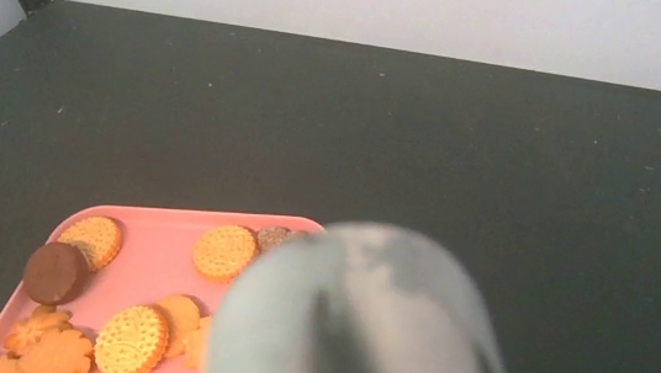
Estimate the real-world distance between pixel (148,38) and pixel (511,316).
A. 0.511 m
B. 0.883 m

A.

which one is more distant pixel (513,252) or pixel (633,111)
A. pixel (633,111)
B. pixel (513,252)

A.

Which one is closer up, pixel (453,145) or pixel (511,316)?
A. pixel (453,145)
B. pixel (511,316)

B.

distance camera pixel (643,228)
A. 0.373 m
B. 0.596 m
C. 0.952 m
D. 1.522 m

A.

How far does the camera sit from pixel (148,38)?
A. 0.387 m
B. 0.633 m
C. 1.036 m

B.

What is the Euclidean distance between pixel (643,228) and pixel (633,111)?
A. 0.529 m
B. 0.137 m
C. 0.269 m

B.

What distance is pixel (419,150) from the camera at?
A. 0.452 m
B. 0.234 m
C. 0.122 m
D. 0.872 m

A.

